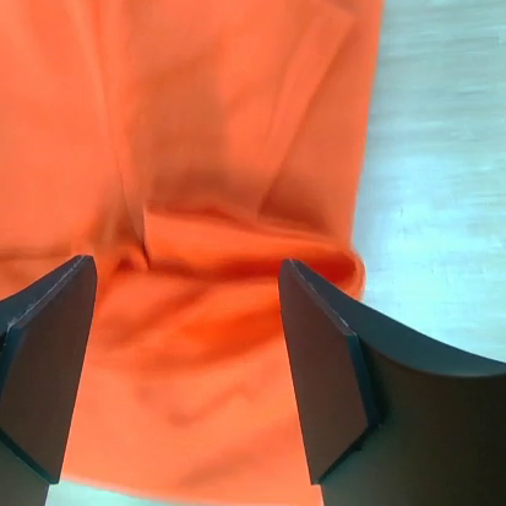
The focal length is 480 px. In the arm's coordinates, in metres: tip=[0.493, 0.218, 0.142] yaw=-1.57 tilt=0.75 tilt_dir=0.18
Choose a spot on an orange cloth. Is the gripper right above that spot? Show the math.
Orange cloth: pixel (170, 70)
Going straight down, the gripper lands at: (219, 221)
Gap right in the picture ≈ -0.027 m
Gap up in the picture ≈ 0.076 m
Picture right, in the arm's axes = (cos(yaw), sin(yaw)) = (cos(-1.57), sin(-1.57)) = (0.001, -1.000)
Picture up, in the arm's axes = (-sin(yaw), cos(yaw)) = (1.000, 0.001)
Move = gap right × picture right + gap up × picture up = -0.027 × (0.001, -1.000) + 0.076 × (1.000, 0.001) = (0.076, 0.027) m
New position = tip + move = (0.493, 0.218) + (0.076, 0.027) = (0.569, 0.245) m
Length of the move = √(0.076² + 0.027²) = 0.081 m
Lined up (within 0.02 m)? 0.081 ≥ 0.02, so no
